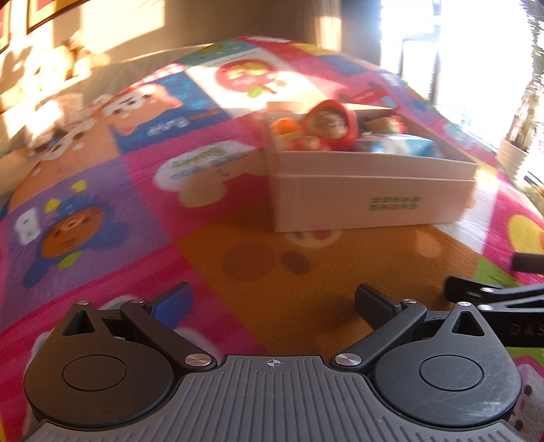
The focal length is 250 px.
| pixel of the play mat | x=299, y=282 |
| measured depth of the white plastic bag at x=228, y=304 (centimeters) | No white plastic bag in view. |
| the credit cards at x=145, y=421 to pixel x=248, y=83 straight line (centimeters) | No credit cards in this image. |
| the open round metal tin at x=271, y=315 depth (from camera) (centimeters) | Not in this picture. |
